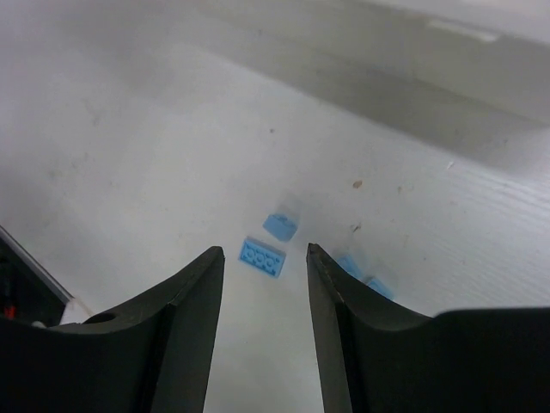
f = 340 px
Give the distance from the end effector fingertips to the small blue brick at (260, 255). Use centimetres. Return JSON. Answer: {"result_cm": 8.2}
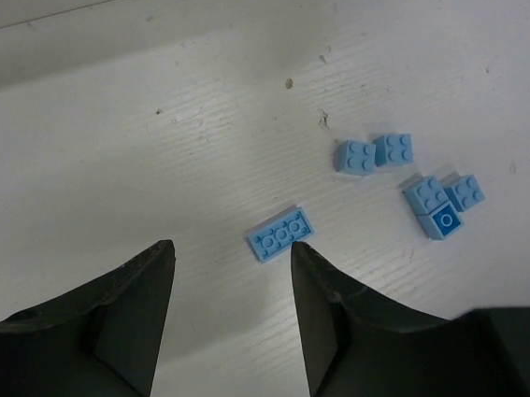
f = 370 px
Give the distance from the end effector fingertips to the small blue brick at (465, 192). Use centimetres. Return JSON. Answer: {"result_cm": 13.4}
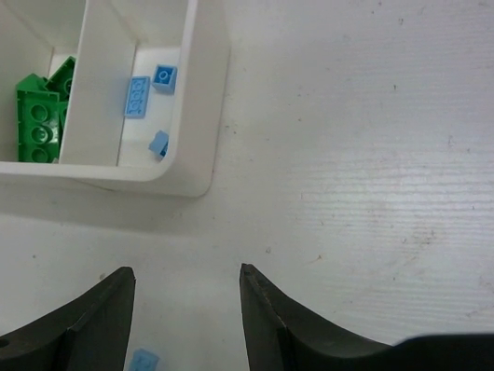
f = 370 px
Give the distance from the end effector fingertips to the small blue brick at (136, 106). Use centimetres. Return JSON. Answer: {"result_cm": 17.9}
